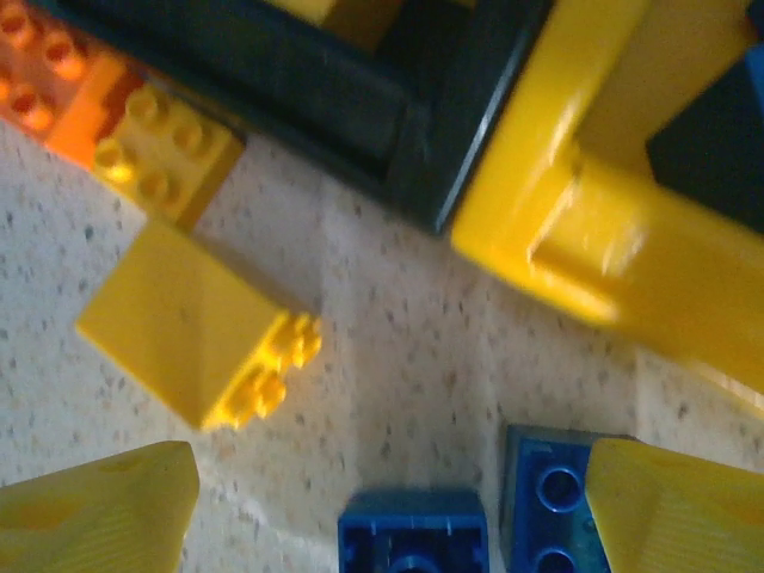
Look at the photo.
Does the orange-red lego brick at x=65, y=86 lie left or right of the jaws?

Left

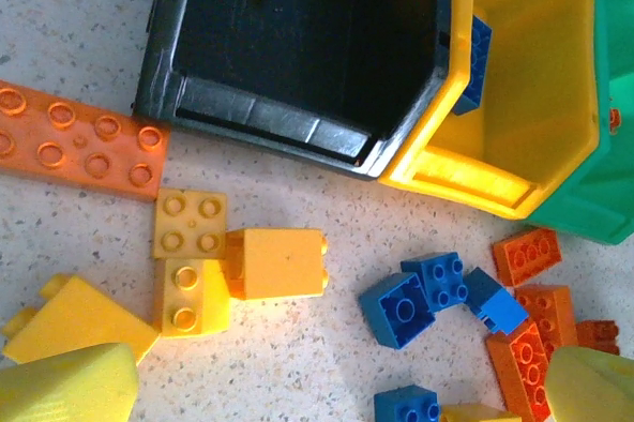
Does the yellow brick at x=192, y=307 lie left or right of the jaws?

Left

